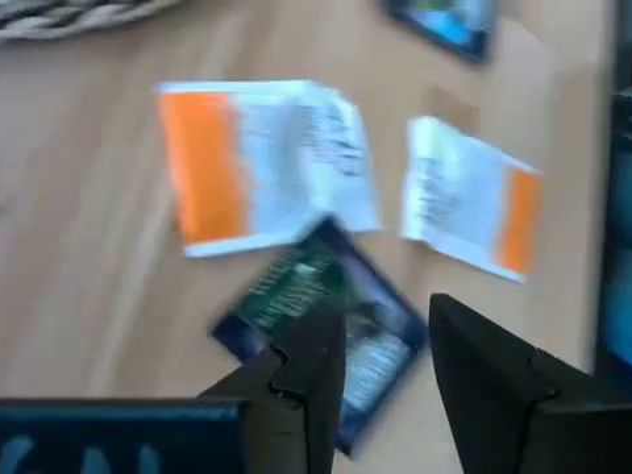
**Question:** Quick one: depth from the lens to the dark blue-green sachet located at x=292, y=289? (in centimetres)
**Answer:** 16.8

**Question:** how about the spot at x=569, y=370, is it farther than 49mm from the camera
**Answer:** Yes

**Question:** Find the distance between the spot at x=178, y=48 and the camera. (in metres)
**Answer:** 0.170

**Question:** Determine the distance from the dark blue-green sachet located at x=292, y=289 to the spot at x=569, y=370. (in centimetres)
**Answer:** 11.5

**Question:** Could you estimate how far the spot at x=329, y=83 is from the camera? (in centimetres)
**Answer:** 19.2

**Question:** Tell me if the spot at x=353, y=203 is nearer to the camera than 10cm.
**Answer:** No

